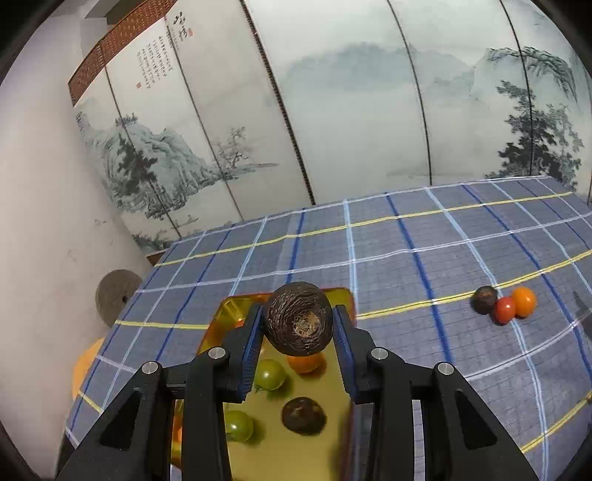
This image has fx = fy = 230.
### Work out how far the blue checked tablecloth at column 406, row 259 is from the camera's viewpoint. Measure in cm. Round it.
The depth is 32 centimetres.

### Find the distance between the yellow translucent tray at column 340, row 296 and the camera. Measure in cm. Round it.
Estimated at 26 centimetres.

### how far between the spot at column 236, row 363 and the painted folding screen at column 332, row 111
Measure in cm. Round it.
Around 82 centimetres.

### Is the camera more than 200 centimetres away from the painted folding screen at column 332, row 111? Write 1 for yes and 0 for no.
0

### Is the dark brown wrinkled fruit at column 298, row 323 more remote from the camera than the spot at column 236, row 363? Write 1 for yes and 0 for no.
1

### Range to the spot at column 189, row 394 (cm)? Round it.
5 centimetres, roughly.

